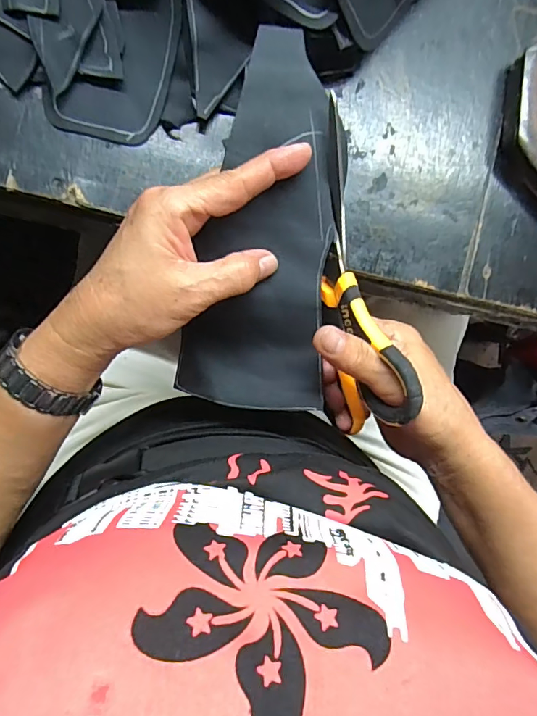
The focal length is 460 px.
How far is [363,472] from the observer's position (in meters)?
0.268

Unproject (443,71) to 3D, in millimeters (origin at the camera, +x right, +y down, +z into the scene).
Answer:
(122, -199, 319)

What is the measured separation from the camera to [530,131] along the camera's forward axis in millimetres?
312

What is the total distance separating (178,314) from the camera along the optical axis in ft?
0.781

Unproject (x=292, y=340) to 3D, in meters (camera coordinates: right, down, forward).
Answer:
(0.015, -0.010, 0.283)

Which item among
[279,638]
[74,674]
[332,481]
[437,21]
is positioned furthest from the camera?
[437,21]

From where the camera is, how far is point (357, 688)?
0.519 feet

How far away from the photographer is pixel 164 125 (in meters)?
0.290

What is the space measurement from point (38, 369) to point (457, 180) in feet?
0.983

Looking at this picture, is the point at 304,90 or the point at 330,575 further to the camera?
the point at 304,90

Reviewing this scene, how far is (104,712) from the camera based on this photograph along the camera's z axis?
0.139 meters

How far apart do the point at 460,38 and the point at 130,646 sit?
40.2 centimetres

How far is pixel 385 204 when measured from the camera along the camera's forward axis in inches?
12.53

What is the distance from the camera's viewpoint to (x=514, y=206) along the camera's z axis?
33.3cm

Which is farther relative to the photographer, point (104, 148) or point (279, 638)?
point (104, 148)

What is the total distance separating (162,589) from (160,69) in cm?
28.7

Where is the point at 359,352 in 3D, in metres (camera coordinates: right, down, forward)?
(0.052, -0.003, 0.260)

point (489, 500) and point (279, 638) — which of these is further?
point (489, 500)

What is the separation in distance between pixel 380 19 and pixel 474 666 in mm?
341

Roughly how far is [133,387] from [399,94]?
31.6cm

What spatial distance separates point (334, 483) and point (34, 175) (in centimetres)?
25.4

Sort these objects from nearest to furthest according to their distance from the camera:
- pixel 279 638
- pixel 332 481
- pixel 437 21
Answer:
pixel 279 638, pixel 332 481, pixel 437 21

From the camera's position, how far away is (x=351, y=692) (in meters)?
0.157
